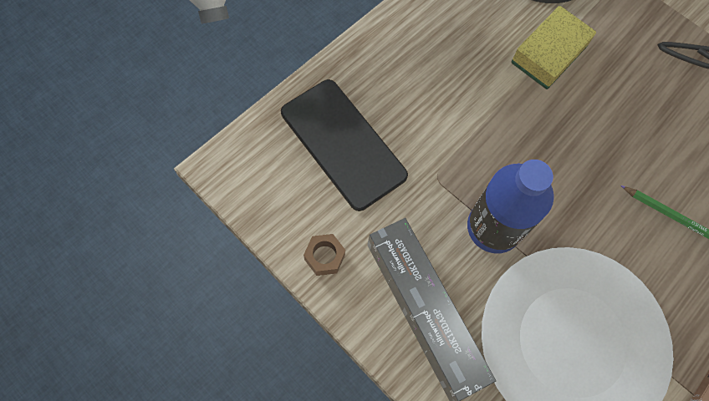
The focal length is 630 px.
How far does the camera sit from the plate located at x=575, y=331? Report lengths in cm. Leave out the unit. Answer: 65.7
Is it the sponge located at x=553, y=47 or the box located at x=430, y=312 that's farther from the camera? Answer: sponge
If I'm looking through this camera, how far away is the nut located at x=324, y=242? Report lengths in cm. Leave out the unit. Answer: 67.3
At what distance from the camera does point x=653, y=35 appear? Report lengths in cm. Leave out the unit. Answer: 79.2
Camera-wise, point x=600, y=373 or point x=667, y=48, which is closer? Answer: point x=600, y=373
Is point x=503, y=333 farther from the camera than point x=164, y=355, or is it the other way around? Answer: point x=164, y=355
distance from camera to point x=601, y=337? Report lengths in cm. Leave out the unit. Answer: 65.6
